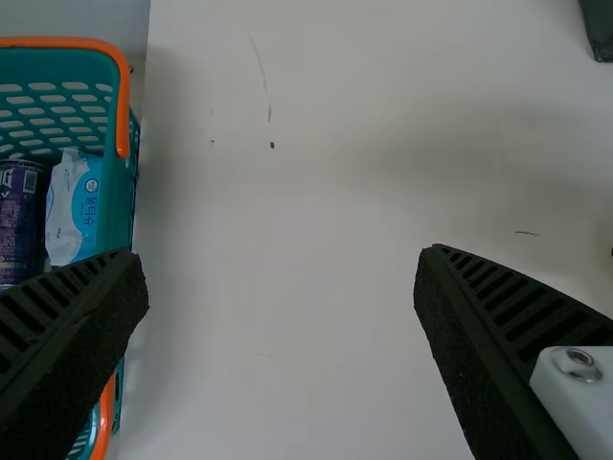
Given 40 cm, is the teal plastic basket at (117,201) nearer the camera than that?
yes

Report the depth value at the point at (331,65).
The depth is 38.7 cm.

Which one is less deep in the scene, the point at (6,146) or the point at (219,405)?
It's the point at (219,405).

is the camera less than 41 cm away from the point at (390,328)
yes

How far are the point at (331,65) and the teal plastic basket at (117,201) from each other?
About 24.8 cm.

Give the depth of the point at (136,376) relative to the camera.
Around 30.3 cm.

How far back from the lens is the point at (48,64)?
Somewhere near 30.9 cm.

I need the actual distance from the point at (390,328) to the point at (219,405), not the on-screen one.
Approximately 15.5 cm.

